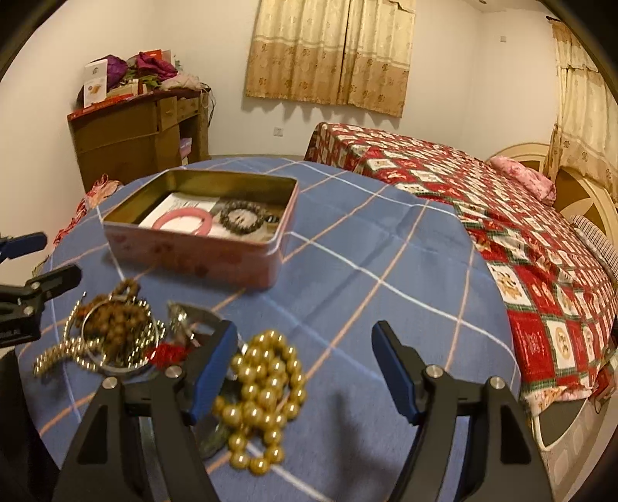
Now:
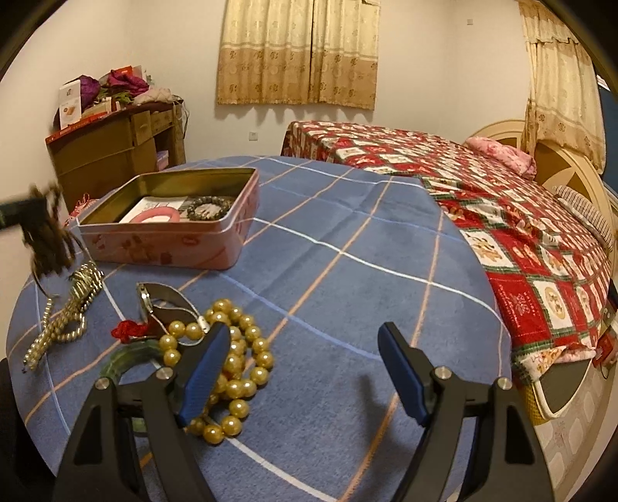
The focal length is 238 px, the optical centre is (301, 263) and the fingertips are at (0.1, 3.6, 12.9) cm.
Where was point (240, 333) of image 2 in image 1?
[283, 366]
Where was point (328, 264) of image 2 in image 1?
[367, 293]
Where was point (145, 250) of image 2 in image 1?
[178, 259]
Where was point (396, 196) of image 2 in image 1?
[431, 224]
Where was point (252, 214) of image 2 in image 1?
[289, 228]
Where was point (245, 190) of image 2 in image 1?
[288, 206]
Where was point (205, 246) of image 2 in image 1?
[247, 265]
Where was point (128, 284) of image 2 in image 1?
[158, 293]
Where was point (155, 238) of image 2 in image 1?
[191, 250]
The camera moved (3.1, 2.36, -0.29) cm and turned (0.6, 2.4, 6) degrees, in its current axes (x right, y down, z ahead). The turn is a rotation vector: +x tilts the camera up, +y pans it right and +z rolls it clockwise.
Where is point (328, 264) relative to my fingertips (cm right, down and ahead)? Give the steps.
Same point in image 1: (367, 293)
Lens distortion: too large to triangulate
Depth ≈ 21.9 cm
Right of the camera = (x - centre x) * depth / focal length = (328 - 301) * 21.9 / 238 = 2.5 cm
Down from the camera = (y - centre y) * depth / focal length = (264 - 263) * 21.9 / 238 = 0.1 cm
From the fingertips = (right, down, depth) - fingertips = (2.5, 0.1, 21.9) - (0.1, 3.6, 12.9) = (2.4, -3.5, 9.0) cm
Is that point where the fingertips would close? no
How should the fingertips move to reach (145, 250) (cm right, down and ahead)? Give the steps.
Same point in image 1: (178, 259)
Lens distortion: too large to triangulate
Depth ≈ 19.5 cm
Right of the camera ≈ -15.2 cm
Down from the camera ≈ -1.2 cm
From the fingertips = (right, down, depth) - fingertips = (-15.2, -1.2, 19.5) - (0.1, 3.6, 12.9) = (-15.3, -4.8, 6.6) cm
Is that point where the fingertips would close? no
